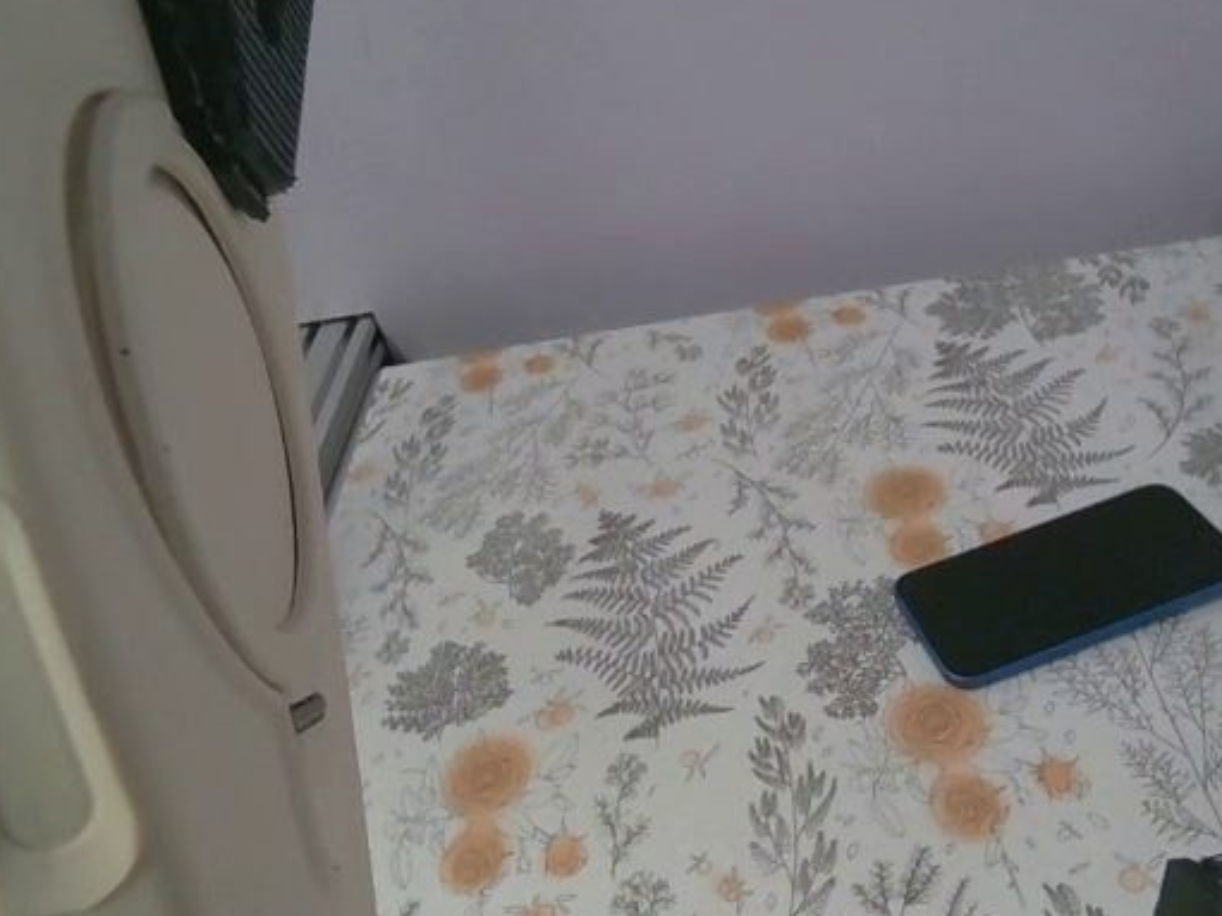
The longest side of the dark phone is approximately 0.148 metres.
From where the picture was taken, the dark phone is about 0.466 metres away.
